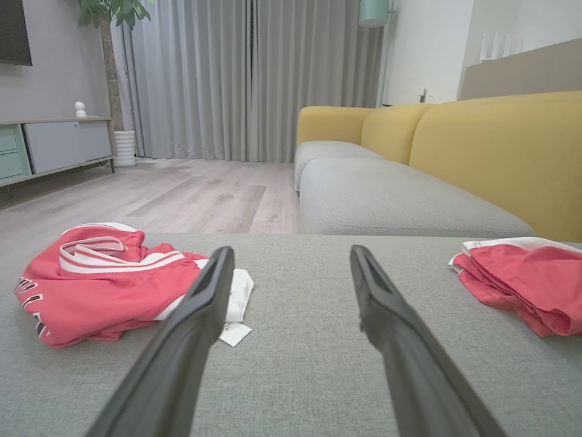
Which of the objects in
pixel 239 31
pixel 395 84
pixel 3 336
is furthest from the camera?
pixel 239 31

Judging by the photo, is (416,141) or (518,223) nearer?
(518,223)

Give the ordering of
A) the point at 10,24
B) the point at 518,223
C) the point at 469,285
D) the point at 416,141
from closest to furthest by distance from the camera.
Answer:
the point at 469,285
the point at 518,223
the point at 416,141
the point at 10,24

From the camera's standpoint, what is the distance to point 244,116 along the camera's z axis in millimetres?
3627

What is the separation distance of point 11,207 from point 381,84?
136.67 inches

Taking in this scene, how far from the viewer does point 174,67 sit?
345.8 centimetres

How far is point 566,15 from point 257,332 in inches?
78.29

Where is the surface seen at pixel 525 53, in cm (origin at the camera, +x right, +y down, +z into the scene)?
(101.5, -71.8, 127.0)

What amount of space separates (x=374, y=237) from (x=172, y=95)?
12.212 ft

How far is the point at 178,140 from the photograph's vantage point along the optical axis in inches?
145.93

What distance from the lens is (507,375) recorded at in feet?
0.758

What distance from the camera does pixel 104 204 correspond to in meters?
1.877

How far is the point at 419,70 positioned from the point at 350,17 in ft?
4.855

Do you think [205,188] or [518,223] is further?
[205,188]

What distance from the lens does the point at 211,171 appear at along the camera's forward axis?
3044mm

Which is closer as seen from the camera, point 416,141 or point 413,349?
point 413,349

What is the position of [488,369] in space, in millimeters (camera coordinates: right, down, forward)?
(164, 125, 235)

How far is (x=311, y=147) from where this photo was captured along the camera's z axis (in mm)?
2331

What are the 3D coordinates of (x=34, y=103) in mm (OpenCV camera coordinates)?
(-1966, -885, 2230)

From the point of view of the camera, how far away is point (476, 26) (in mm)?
1667

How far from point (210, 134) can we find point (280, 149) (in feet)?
2.893

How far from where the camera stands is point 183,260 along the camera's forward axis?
0.325m

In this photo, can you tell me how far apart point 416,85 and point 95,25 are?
9.866ft
